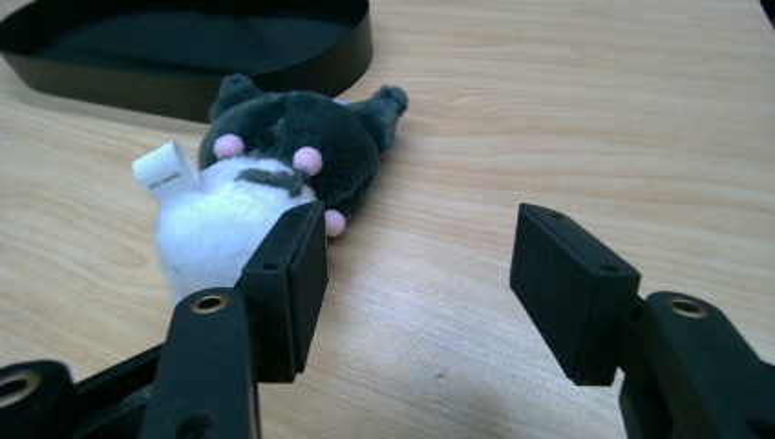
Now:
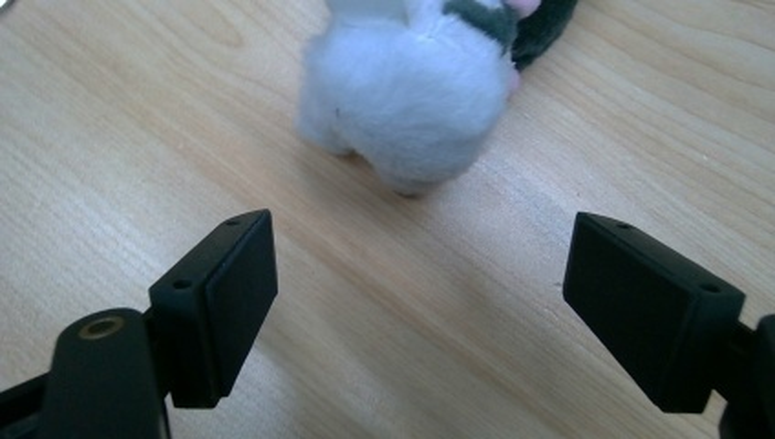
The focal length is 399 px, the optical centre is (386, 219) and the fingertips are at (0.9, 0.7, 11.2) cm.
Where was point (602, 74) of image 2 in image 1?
[429, 202]
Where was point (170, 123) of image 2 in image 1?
[76, 338]
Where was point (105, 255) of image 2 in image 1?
out of view
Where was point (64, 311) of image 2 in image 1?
out of view
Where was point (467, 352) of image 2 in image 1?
out of view
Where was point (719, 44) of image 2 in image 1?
[511, 159]
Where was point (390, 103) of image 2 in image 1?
[203, 245]
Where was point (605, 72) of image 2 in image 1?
[432, 200]
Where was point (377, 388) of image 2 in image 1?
out of view
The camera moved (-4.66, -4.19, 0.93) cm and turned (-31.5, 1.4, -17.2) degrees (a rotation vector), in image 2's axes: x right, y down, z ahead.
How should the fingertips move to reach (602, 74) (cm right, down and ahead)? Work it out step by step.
Match in image 1: (429, 202)
Lens distortion: small
Without the rotation = (429, 202) rotated by (31.5, -1.4, 17.2) degrees = (468, -29)
Parallax in x = 468 - 602 = -134 px
Pixels from centre = 468 - 386 = 82 px
Depth = (focal length * move right - pixels from centre * move ahead) / parallax = (399 * (-4.66) - 82 * 0.93) / (-134) = (-1859.34 - 76.26) / (-134) = -1935.6 / (-134) = 14.4 cm
Right of the camera = (x - centre x) * depth / focal length = (602 - 386) * 14.4 / 399 = 7.8 cm
Down from the camera = (y - centre y) * depth / focal length = (74 - 219) * 14.4 / 399 = -5.2 cm
From the fingertips = (right, down, depth) - fingertips = (7.8, -5.2, 14.4) - (0.9, 0.7, 11.2) = (6.9, -5.9, 3.2) cm
Between the fingers? no
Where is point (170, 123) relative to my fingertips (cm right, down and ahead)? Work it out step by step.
Match in image 1: (76, 338)
Lens distortion: small
Without the rotation = (76, 338) rotated by (31.5, -1.4, 17.2) degrees = (54, 8)
Parallax in x = 54 - 170 = -116 px
Pixels from centre = 54 - 386 = -332 px
Depth = (focal length * move right - pixels from centre * move ahead) / parallax = (399 * (-4.66) - (-332) * 0.93) / (-116) = (-1859.34 - (-308.76)) / (-116) = -1550.58 / (-116) = 13.4 cm
Right of the camera = (x - centre x) * depth / focal length = (170 - 386) * 13.4 / 399 = -7.3 cm
Down from the camera = (y - centre y) * depth / focal length = (123 - 219) * 13.4 / 399 = -3.2 cm
From the fingertips = (right, down, depth) - fingertips = (-7.3, -3.2, 13.4) - (0.9, 0.7, 11.2) = (-8.2, -3.9, 2.2) cm
Between the fingers? no
